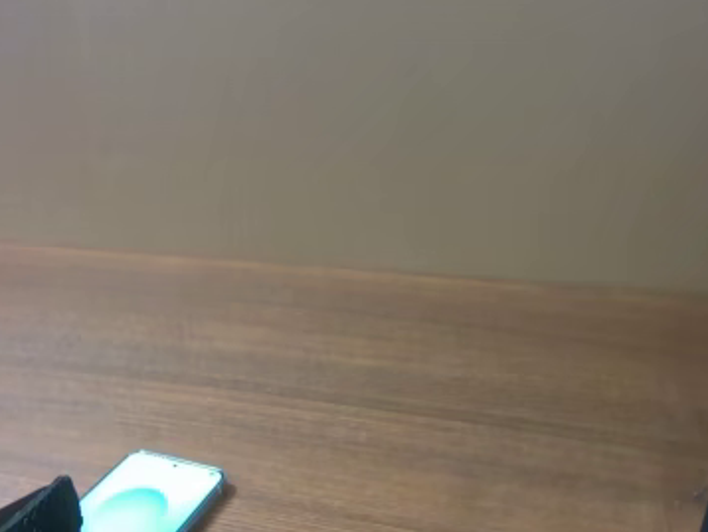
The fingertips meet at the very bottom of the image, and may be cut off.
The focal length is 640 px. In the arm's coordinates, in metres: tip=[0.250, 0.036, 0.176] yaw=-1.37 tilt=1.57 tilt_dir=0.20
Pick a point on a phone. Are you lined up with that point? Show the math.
Phone: pixel (145, 505)
Spot straight below the gripper: below the picture
Gap right in the picture ≈ -0.140 m
Gap up in the picture ≈ 0.196 m
Picture right, in the arm's axes = (cos(yaw), sin(yaw)) = (cos(-1.37), sin(-1.37)) = (0.199, -0.980)
Picture up, in the arm's axes = (-sin(yaw), cos(yaw)) = (0.980, 0.199)
Move = gap right · picture right + gap up · picture up = -0.140 · (0.199, -0.980) + 0.196 · (0.980, 0.199) = (0.164, 0.176) m
New position = tip + move = (0.250, 0.036) + (0.164, 0.176) = (0.414, 0.212) m
Length of the move = √(0.164² + 0.176²) = 0.241 m
Lined up (within 0.02 m)? 0.241 ≥ 0.02, so no
